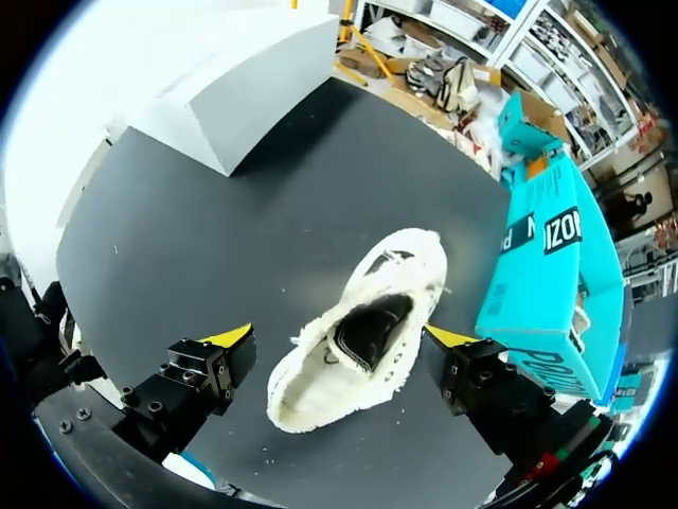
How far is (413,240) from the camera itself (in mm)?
226

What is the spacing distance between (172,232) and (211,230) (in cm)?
6.6

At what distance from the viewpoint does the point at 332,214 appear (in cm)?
27.5

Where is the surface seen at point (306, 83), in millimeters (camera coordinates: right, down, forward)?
(-56, -280, 291)

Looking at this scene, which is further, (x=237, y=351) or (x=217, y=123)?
(x=217, y=123)

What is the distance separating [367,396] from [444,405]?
175 millimetres

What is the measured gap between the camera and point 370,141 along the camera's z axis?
0.31 meters

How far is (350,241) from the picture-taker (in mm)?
270

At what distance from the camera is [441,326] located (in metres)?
0.26

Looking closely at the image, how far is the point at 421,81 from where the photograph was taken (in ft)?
3.75

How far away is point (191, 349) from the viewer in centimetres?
6.1

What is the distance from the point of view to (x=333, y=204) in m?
0.28

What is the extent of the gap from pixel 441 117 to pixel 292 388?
1.68m

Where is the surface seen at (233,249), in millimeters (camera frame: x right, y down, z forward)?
(-129, -3, 249)

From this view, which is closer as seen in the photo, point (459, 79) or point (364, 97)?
point (364, 97)

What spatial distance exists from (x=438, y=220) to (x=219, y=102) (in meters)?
0.31

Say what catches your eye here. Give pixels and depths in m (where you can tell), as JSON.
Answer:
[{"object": "teal shoebox", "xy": [546, 256]}, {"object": "shoe", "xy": [360, 330], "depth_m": 0.177}]
